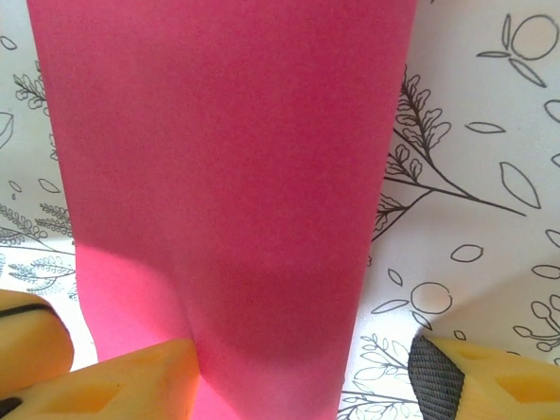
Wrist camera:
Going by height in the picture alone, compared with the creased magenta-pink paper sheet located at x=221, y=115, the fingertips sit lower.
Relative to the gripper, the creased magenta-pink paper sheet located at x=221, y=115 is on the left.
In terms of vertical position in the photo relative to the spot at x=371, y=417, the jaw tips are further up.
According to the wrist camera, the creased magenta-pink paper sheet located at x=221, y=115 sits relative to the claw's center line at 5.8 centimetres up.
